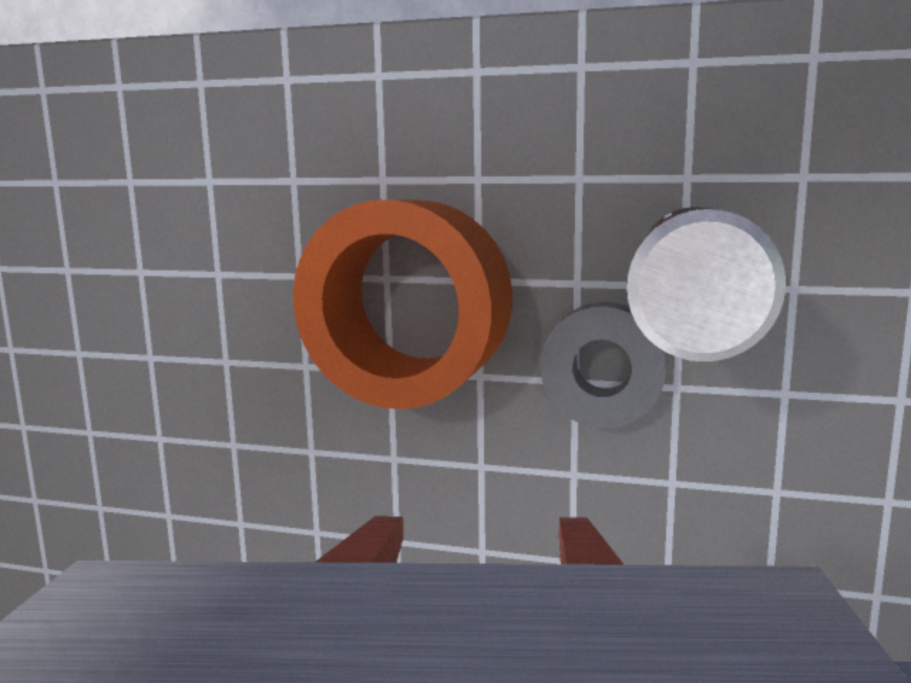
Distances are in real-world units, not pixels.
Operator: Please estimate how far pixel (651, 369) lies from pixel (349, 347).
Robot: about 164 mm
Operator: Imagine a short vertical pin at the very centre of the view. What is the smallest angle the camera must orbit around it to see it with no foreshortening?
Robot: about 69°
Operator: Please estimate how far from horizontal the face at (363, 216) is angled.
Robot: about 0°
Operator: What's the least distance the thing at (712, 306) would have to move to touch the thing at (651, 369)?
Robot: about 13 mm
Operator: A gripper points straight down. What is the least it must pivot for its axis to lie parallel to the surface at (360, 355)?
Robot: about 0°
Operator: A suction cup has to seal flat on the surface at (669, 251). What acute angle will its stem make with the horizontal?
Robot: about 90°
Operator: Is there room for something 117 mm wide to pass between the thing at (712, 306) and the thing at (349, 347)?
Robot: no
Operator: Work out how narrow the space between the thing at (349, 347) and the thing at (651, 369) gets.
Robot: about 25 mm
